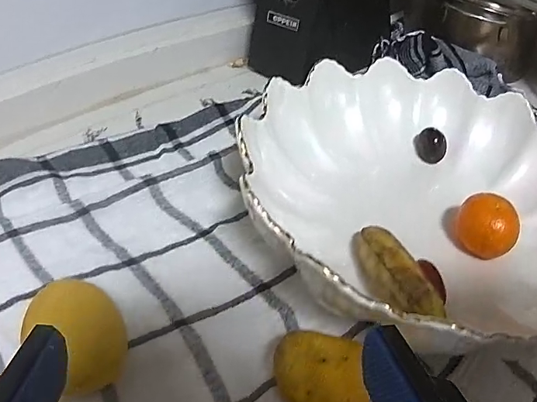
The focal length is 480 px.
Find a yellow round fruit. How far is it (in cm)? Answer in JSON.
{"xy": [84, 331], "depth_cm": 21.2}
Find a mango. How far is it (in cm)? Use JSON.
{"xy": [321, 382], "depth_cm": 20.6}
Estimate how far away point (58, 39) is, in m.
0.415
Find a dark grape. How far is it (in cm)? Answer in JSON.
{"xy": [430, 146], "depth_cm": 36.4}
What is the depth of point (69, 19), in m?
0.410
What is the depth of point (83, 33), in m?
0.427
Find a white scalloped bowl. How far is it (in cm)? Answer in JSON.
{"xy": [375, 122], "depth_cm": 38.3}
